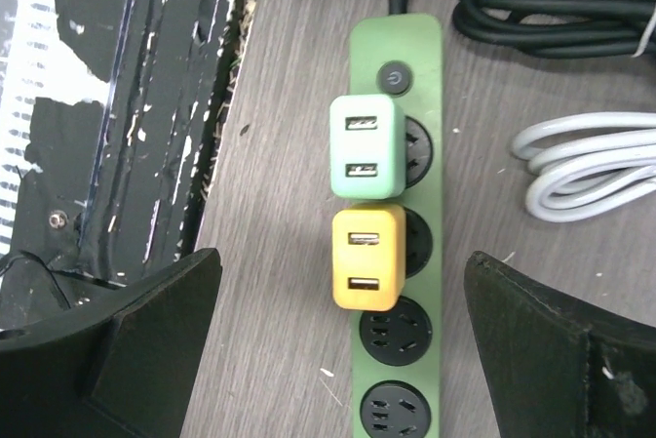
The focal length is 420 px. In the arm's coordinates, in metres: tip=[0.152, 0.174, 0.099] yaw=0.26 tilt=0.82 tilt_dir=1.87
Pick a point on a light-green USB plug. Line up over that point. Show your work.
Light-green USB plug: pixel (367, 120)
Where the gripper would land: (340, 252)
Error right in the image ~ 0.010 m
Error up in the image ~ 0.051 m
Image right, in the arm's axes = (cos(yaw), sin(yaw)) = (cos(0.26), sin(0.26)) = (0.966, 0.257)
Image up, in the arm's axes = (-sin(yaw), cos(yaw)) = (-0.257, 0.966)
Move = error right * image right + error up * image up = 0.010 * (0.966, 0.257) + 0.051 * (-0.257, 0.966) = (-0.003, 0.052) m
Target = tip + move = (0.152, 0.174) + (-0.003, 0.052) = (0.149, 0.226) m
Length of the move = sqrt((-0.003)**2 + 0.052**2) = 0.052 m
Lined up to begin with (within 0.02 m)? 0.052 >= 0.02, so no
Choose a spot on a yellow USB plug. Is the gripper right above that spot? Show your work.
Yellow USB plug: pixel (367, 225)
Where the gripper would land: (340, 252)
Error right in the image ~ 0.011 m
Error up in the image ~ 0.011 m
Image right, in the arm's axes = (cos(yaw), sin(yaw)) = (cos(0.26), sin(0.26)) = (0.966, 0.257)
Image up, in the arm's axes = (-sin(yaw), cos(yaw)) = (-0.257, 0.966)
Move = error right * image right + error up * image up = 0.011 * (0.966, 0.257) + 0.011 * (-0.257, 0.966) = (0.008, 0.013) m
Target = tip + move = (0.152, 0.174) + (0.008, 0.013) = (0.160, 0.187) m
Length of the move = sqrt(0.008**2 + 0.013**2) = 0.015 m
Lined up (within 0.02 m)? 0.015 < 0.02, so yes
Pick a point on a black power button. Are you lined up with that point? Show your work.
Black power button: pixel (393, 74)
Where the gripper would land: (340, 252)
Error right in the image ~ 0.023 m
Error up in the image ~ 0.080 m
Image right, in the arm's axes = (cos(yaw), sin(yaw)) = (cos(0.26), sin(0.26)) = (0.966, 0.257)
Image up, in the arm's axes = (-sin(yaw), cos(yaw)) = (-0.257, 0.966)
Move = error right * image right + error up * image up = 0.023 * (0.966, 0.257) + 0.080 * (-0.257, 0.966) = (0.002, 0.083) m
Target = tip + move = (0.152, 0.174) + (0.002, 0.083) = (0.154, 0.257) m
Length of the move = sqrt(0.002**2 + 0.083**2) = 0.083 m
Lined up (within 0.02 m)? 0.083 >= 0.02, so no
